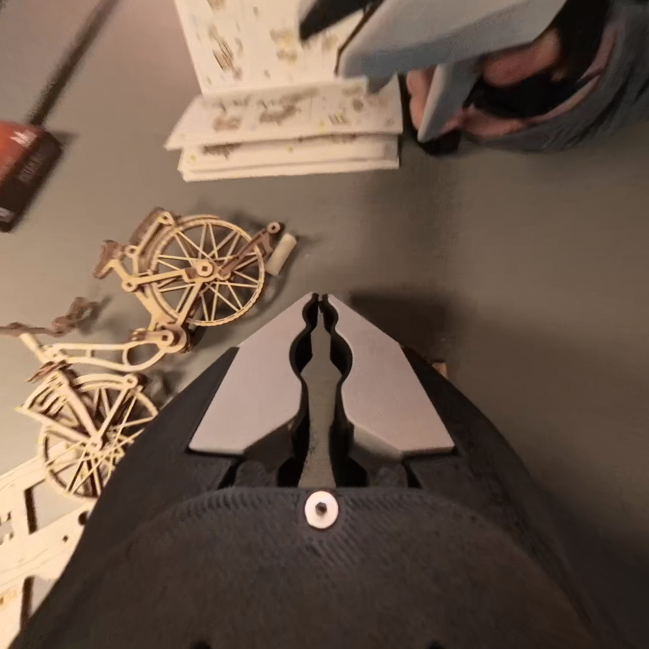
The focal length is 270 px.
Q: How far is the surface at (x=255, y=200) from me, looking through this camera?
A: 20.0 cm, roughly.
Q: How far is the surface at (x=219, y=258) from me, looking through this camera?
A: 16.5 cm, roughly.
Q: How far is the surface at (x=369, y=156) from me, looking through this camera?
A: 18.7 cm, roughly.
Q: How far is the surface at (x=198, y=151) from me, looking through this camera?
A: 21.0 cm, roughly.
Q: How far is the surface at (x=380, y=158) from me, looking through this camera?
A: 18.9 cm, roughly.
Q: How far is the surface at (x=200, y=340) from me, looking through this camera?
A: 17.4 cm, roughly.
